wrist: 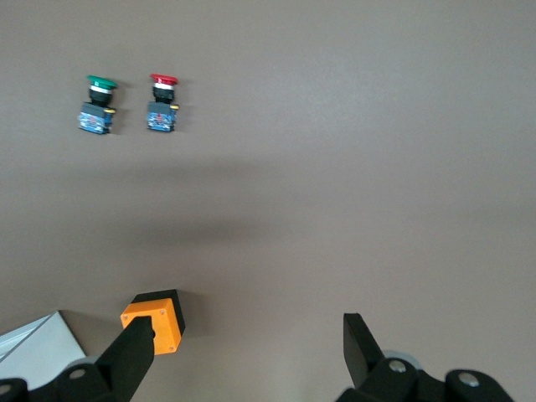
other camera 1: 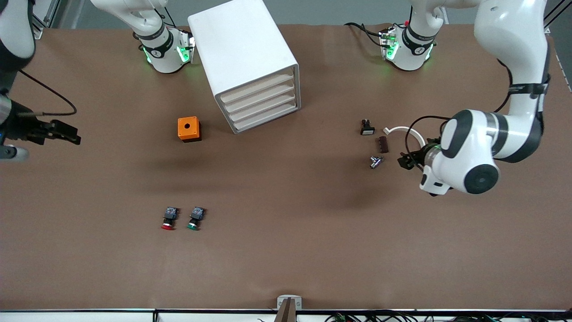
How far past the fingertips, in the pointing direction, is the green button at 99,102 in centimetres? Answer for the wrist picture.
Roughly 32.4cm ahead of the tips.
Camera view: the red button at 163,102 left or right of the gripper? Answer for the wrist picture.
Left.
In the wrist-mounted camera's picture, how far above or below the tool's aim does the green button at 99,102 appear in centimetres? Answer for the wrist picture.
Estimate: 16.8cm up.
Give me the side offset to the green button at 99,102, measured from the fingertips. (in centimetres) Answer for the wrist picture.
Probably 23.3cm left.
